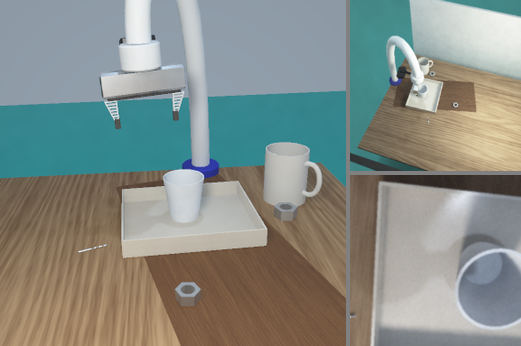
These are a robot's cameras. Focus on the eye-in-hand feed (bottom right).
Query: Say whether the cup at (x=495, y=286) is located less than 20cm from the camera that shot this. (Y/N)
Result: N
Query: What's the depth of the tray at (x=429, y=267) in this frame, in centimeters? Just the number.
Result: 31.9
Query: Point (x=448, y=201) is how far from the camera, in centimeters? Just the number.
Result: 29.7
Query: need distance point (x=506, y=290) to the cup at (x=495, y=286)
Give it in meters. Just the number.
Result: 0.020
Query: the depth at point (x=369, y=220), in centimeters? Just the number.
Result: 30.6
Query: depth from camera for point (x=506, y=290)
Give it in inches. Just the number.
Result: 11.4
